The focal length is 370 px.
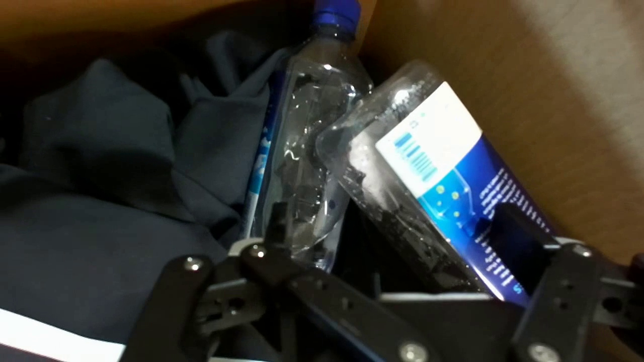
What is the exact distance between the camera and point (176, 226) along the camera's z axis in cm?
16.7

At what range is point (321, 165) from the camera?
20.8 centimetres

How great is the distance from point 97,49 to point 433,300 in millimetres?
229

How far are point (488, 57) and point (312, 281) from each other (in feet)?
0.56

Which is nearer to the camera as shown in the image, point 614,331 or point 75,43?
point 614,331

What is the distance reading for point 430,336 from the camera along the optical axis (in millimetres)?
84

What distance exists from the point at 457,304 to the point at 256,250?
0.06 meters

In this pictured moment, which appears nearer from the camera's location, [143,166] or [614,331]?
[614,331]

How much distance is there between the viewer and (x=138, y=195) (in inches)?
6.29

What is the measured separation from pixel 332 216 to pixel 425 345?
14.8 cm

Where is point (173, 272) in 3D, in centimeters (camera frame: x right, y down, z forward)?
(-4.2, 2.5, 10.4)

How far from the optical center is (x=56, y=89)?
0.18m

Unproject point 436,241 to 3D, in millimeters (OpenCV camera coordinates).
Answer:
(52, 28, 170)

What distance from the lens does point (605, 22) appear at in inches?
5.68

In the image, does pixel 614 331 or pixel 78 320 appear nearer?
pixel 614 331

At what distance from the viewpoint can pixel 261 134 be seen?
20.8 centimetres

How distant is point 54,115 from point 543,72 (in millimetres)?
227

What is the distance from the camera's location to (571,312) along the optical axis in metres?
0.08

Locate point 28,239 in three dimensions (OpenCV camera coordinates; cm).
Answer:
(-11.7, 2.3, 14.6)

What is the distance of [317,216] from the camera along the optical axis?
215 millimetres

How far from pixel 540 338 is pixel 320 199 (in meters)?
0.15

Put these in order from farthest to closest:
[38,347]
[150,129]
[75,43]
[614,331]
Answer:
[75,43], [150,129], [38,347], [614,331]

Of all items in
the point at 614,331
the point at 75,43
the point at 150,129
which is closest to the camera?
the point at 614,331
